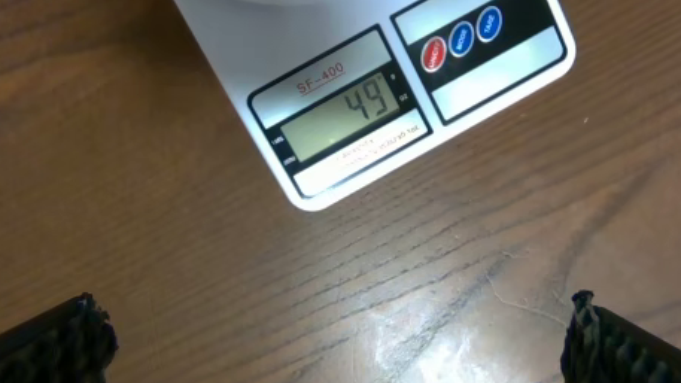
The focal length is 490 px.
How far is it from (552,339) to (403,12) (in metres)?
0.181

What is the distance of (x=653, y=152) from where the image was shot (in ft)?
0.797

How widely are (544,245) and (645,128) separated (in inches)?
3.07

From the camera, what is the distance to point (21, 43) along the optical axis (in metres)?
0.226

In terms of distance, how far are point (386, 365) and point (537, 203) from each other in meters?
0.112

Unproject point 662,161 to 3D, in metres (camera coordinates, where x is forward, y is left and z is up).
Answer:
(0.244, -0.164, 0.015)

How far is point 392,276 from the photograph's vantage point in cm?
24.6

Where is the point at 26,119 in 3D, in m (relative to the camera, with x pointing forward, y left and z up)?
(0.230, 0.151, 0.035)

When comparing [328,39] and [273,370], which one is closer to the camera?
[328,39]

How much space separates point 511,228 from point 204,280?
0.156m

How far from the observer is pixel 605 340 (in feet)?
0.287

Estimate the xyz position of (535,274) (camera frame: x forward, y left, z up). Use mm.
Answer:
(249, -100, -42)

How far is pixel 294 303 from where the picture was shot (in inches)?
9.68

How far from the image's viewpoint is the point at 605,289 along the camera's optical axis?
0.251 metres

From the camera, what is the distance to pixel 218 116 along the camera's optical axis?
23.3 centimetres

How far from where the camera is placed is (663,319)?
25.4cm

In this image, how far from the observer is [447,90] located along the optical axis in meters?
0.218

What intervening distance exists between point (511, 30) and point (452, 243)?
10.6 cm

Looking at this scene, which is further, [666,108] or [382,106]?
[666,108]

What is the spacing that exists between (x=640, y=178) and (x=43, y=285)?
303mm

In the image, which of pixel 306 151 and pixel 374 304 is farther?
pixel 374 304
